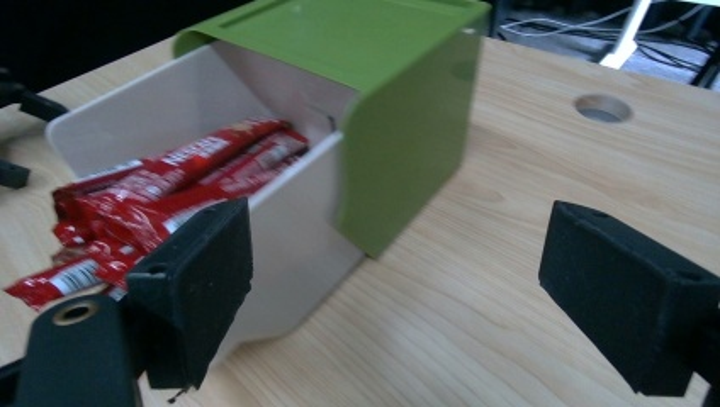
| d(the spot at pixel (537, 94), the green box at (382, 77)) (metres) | 0.271 |
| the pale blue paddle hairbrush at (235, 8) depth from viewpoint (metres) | not found |
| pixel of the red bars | (162, 185) |
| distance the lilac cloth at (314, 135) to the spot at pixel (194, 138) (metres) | not in view |
